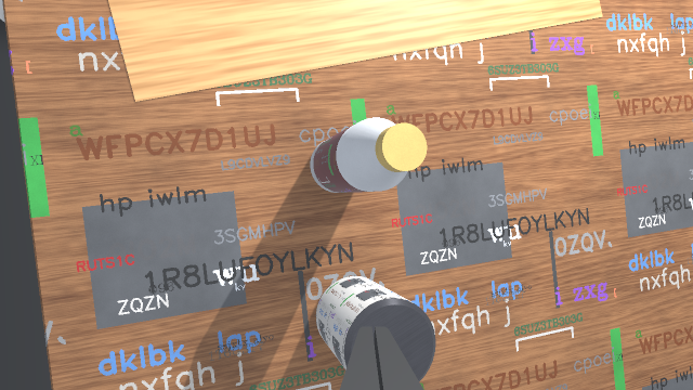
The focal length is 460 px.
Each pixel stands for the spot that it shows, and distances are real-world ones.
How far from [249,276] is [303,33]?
235 millimetres

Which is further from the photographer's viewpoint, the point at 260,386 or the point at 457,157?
the point at 457,157

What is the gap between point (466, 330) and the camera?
0.482m

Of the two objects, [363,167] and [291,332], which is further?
[291,332]

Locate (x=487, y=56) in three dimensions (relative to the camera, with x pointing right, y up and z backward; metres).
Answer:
(0.152, 0.148, -0.491)

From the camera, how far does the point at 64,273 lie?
15.02 inches

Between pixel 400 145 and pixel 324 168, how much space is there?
0.371 ft

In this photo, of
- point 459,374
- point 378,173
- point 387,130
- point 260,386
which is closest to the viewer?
point 387,130

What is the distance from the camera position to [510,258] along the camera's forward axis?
19.58 inches

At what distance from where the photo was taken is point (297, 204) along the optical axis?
1.426 feet

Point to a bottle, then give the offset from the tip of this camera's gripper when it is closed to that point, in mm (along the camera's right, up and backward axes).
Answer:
(368, 156), offset (8, 60, -188)

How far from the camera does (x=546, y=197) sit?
510 mm

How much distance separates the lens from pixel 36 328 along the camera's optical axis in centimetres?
69.2

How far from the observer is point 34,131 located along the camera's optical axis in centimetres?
37.6

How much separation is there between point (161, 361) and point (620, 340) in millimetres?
504

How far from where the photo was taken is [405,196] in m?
0.465

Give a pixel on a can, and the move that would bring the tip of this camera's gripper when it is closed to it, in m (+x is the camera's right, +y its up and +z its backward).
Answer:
(374, 309), offset (0.014, -0.050, -0.224)

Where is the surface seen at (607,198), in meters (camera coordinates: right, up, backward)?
(0.305, -0.004, -0.533)

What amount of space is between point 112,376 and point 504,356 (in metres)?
0.385
